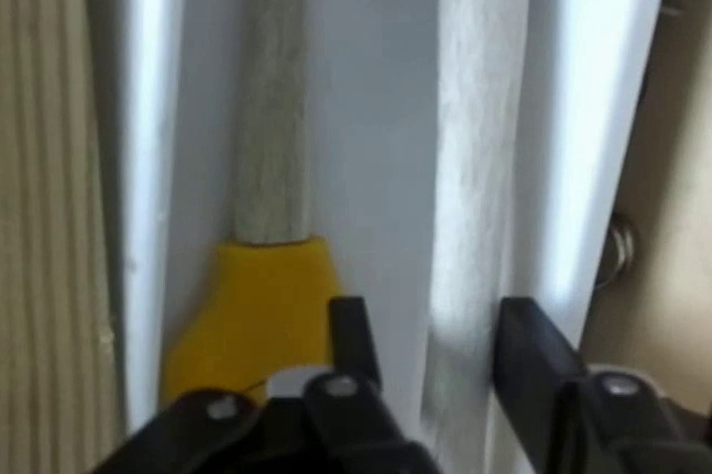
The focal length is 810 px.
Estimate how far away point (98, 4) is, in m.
0.138
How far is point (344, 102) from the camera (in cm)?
18.4
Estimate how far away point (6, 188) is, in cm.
12.9
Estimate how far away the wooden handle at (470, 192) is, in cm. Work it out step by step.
Actual span ≈ 1.6 cm
Endpoints: (435, 191), (513, 195)
Apparent span = √((513 - 435)² + (195 - 191)²) = 78 px
Distance = focal length × actual span / apparent span = 810 × 1.6 / 78 = 16.6 cm
